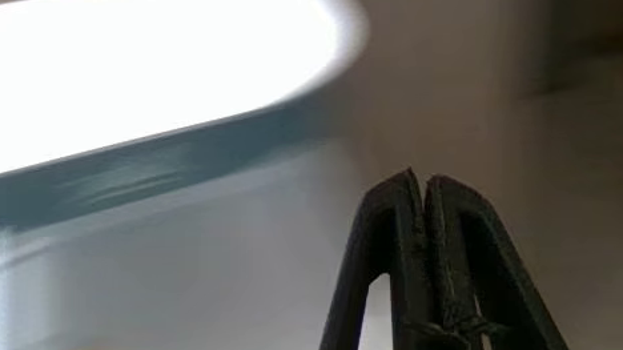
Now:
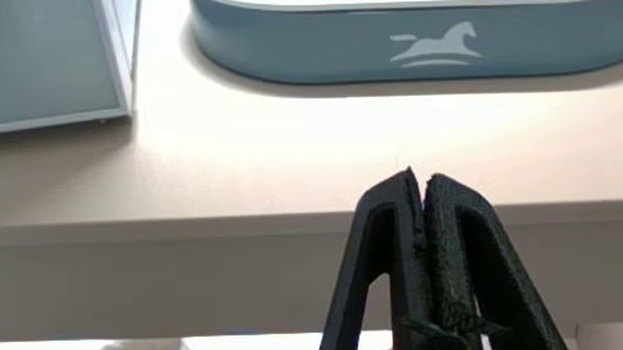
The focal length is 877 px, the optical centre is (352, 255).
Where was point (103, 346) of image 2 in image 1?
out of view
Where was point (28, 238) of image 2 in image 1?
out of view
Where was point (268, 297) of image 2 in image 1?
out of view
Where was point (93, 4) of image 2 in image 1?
out of view
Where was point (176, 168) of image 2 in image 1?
out of view
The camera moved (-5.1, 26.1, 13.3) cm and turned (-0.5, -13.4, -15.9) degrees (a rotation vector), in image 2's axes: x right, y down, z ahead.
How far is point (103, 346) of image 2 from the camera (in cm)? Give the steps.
In image 1: out of view, so can't triangulate
Depth ≈ 73.7 cm
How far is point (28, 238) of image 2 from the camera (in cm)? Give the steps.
In image 1: out of view, so can't triangulate
Depth ≈ 47.9 cm
